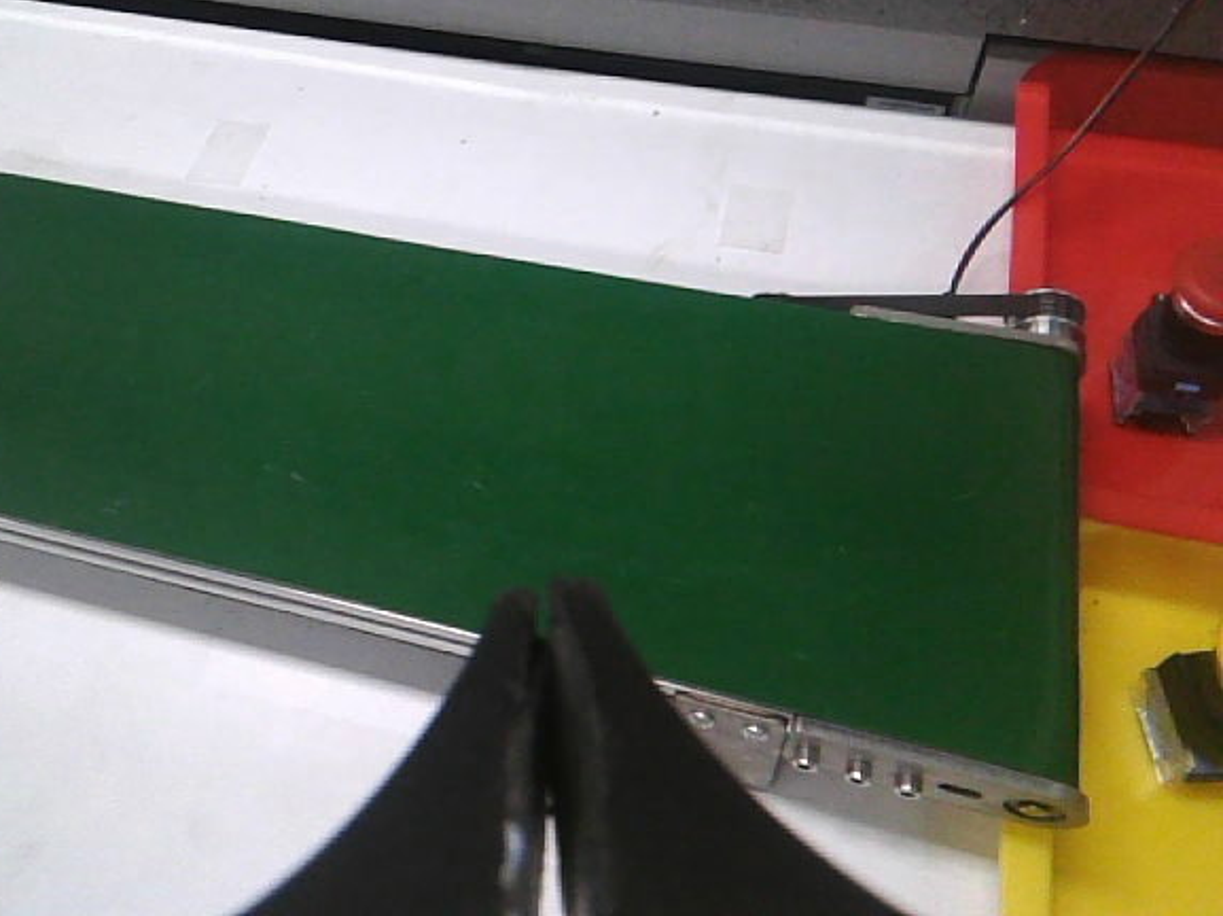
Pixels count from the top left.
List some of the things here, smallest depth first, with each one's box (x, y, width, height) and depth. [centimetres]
1. black metal part: [1155, 651, 68, 131]; 32.9 cm
2. yellow bin: [1003, 522, 220, 394]; 33.0 cm
3. black metal part: [757, 290, 328, 37]; 37.2 cm
4. black metal part: [1111, 295, 112, 140]; 38.5 cm

